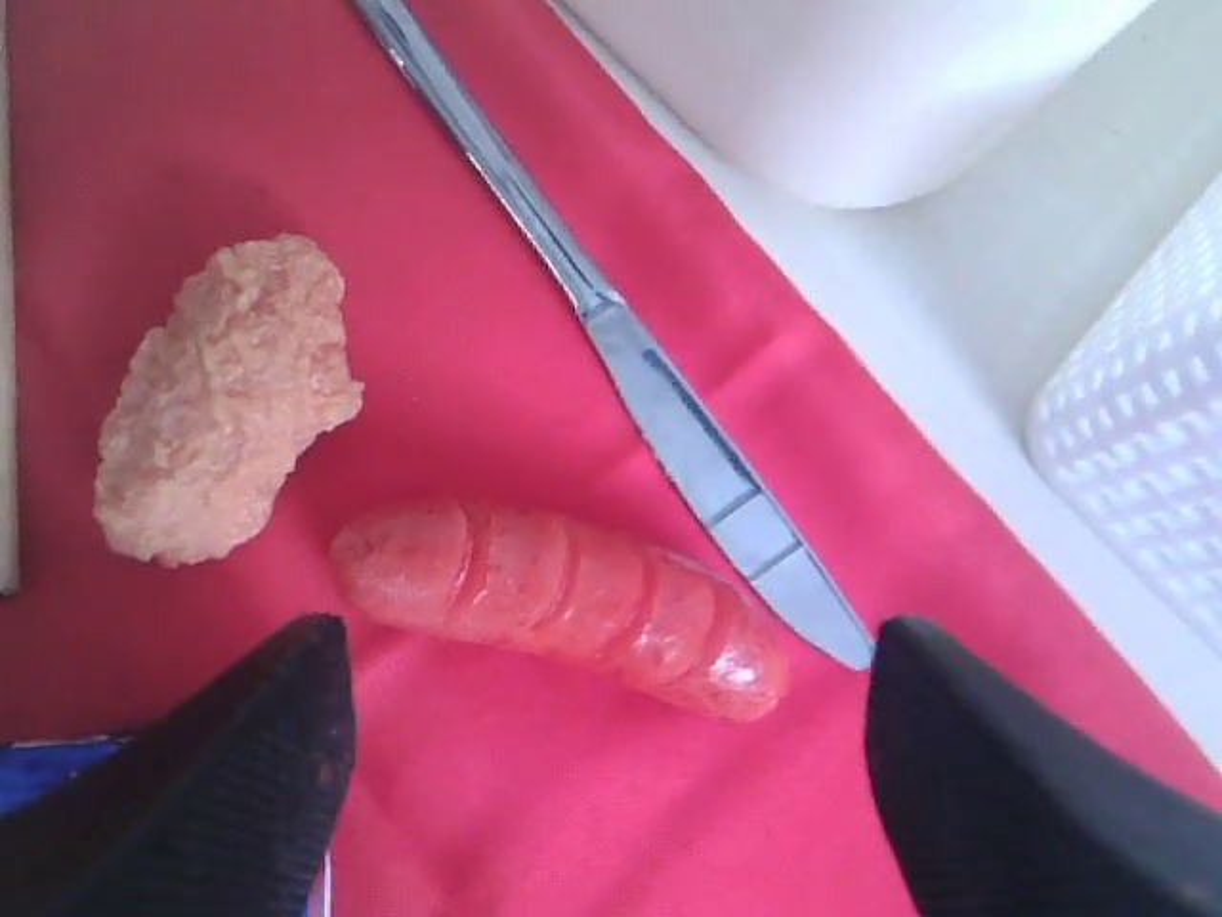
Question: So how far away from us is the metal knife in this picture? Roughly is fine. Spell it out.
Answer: Two hundred fourteen millimetres

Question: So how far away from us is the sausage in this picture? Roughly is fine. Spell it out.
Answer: One hundred seventy-eight millimetres

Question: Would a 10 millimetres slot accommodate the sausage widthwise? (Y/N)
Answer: N

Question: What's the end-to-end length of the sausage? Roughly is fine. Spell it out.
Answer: Ninety-four millimetres

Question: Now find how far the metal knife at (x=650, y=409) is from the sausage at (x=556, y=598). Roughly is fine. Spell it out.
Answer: Fifty-five millimetres

